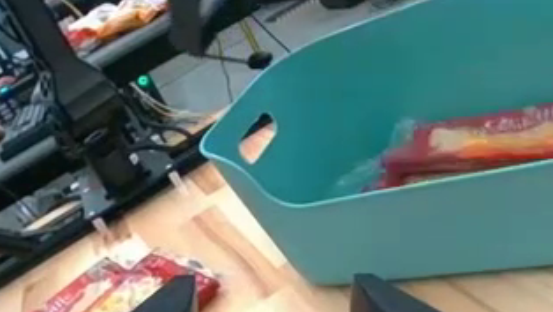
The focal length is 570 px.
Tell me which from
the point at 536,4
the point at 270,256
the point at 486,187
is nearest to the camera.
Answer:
the point at 486,187

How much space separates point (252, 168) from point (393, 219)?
5.47 inches

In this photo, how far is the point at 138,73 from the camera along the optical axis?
1086mm

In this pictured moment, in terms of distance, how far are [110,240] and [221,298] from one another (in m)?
0.266

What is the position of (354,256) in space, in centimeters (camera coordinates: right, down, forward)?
(4.7, 6.2, 35.4)

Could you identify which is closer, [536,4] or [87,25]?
[536,4]

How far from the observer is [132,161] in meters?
0.718

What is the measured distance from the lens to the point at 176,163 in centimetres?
73.1

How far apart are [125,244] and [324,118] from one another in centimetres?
28.8

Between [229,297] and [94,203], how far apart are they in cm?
33.8

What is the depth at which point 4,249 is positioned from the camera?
678 millimetres

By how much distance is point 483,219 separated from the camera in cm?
30.4

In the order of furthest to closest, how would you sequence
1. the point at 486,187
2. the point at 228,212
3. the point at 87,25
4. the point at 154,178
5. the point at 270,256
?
the point at 87,25 → the point at 154,178 → the point at 228,212 → the point at 270,256 → the point at 486,187

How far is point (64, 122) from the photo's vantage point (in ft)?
2.123

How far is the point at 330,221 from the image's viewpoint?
1.101ft

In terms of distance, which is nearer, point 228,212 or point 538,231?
point 538,231

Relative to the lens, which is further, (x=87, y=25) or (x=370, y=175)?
(x=87, y=25)

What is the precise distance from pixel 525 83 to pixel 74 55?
46.0 cm

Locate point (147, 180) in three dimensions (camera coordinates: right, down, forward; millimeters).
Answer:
(-167, 32, 717)

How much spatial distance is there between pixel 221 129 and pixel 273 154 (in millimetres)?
67

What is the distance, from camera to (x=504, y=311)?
31.7 centimetres

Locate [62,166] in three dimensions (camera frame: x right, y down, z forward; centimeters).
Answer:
(-39.5, 1.9, 101.8)

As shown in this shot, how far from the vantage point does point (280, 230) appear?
36.1 cm
